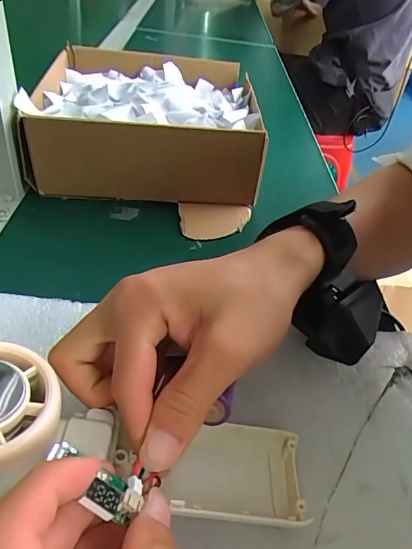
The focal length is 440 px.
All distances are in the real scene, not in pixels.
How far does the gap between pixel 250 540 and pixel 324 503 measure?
0.130 feet

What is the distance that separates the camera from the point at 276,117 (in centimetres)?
74.8

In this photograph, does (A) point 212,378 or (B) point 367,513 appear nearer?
(A) point 212,378

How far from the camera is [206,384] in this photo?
0.580 ft

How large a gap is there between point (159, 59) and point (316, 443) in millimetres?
442

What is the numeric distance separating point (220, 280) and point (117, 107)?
0.258 m

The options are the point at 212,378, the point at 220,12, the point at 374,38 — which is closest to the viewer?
the point at 212,378

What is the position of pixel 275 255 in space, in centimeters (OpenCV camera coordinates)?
(3.4, -0.9, 21.7)

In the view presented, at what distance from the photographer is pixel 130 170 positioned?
378mm

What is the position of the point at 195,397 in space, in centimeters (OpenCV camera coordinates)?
(-0.4, 5.0, 17.7)

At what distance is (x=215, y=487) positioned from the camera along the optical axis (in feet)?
0.656

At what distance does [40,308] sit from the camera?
27.1 centimetres

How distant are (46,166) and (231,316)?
26.1 centimetres

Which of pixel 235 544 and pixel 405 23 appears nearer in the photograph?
pixel 235 544

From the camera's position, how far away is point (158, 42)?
3.131ft

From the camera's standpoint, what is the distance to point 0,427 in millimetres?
158

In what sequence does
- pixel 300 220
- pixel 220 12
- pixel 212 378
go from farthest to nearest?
1. pixel 220 12
2. pixel 300 220
3. pixel 212 378

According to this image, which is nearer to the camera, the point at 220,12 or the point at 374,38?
the point at 374,38

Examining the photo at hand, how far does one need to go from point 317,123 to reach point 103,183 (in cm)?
108.5

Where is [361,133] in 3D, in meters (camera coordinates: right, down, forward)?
(0.483, -0.438, 1.361)

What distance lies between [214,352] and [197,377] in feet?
0.040

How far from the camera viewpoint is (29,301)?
27.4 cm

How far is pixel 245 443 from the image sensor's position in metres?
0.212
